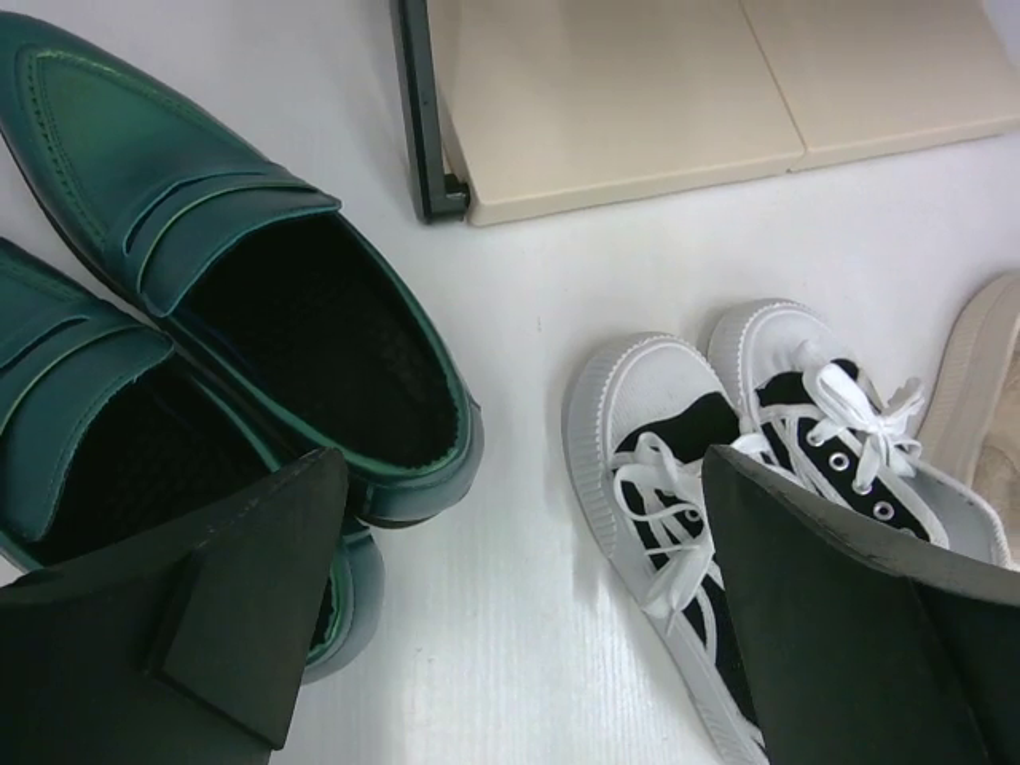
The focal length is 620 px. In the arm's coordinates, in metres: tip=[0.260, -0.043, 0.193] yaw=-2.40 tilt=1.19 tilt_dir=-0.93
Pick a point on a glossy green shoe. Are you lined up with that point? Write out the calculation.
Glossy green shoe: pixel (118, 445)
Spot straight below the gripper: (434, 524)
Error right in the picture ~ -0.130 m
Error up in the picture ~ 0.021 m
Picture right, in the arm's axes = (cos(yaw), sin(yaw)) = (cos(-2.40), sin(-2.40)) = (-0.737, -0.675)
Picture up, in the arm's axes = (-sin(yaw), cos(yaw)) = (0.675, -0.737)
Move = error right * picture right + error up * picture up = -0.130 * (-0.737, -0.675) + 0.021 * (0.675, -0.737) = (0.110, 0.072) m
New position = tip + move = (0.260, -0.043) + (0.110, 0.072) = (0.370, 0.029) m
Distance to move = sqrt(0.110**2 + 0.072**2) = 0.131 m
Lined up (within 0.02 m)? 0.131 >= 0.02, so no
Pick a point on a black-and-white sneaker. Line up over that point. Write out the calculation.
Black-and-white sneaker: pixel (794, 381)
Spot straight below the gripper: (434, 524)
Error right in the picture ~ 0.183 m
Error up in the picture ~ 0.075 m
Picture right, in the arm's axes = (cos(yaw), sin(yaw)) = (cos(-2.40), sin(-2.40)) = (-0.737, -0.675)
Picture up, in the arm's axes = (-sin(yaw), cos(yaw)) = (0.675, -0.737)
Move = error right * picture right + error up * picture up = 0.183 * (-0.737, -0.675) + 0.075 * (0.675, -0.737) = (-0.084, -0.179) m
New position = tip + move = (0.260, -0.043) + (-0.084, -0.179) = (0.176, -0.222) m
Distance to move = sqrt((-0.084)**2 + (-0.179)**2) = 0.198 m
Lined up already (within 0.02 m)? 0.198 >= 0.02, so no
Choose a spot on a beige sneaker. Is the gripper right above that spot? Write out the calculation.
Beige sneaker: pixel (968, 437)
Spot straight below the gripper: (434, 524)
Error right in the picture ~ 0.294 m
Error up in the picture ~ 0.051 m
Picture right, in the arm's axes = (cos(yaw), sin(yaw)) = (cos(-2.40), sin(-2.40)) = (-0.737, -0.675)
Picture up, in the arm's axes = (-sin(yaw), cos(yaw)) = (0.675, -0.737)
Move = error right * picture right + error up * picture up = 0.294 * (-0.737, -0.675) + 0.051 * (0.675, -0.737) = (-0.182, -0.236) m
New position = tip + move = (0.260, -0.043) + (-0.182, -0.236) = (0.078, -0.279) m
Distance to move = sqrt((-0.182)**2 + (-0.236)**2) = 0.298 m
Lined up (within 0.02 m)? 0.298 >= 0.02, so no
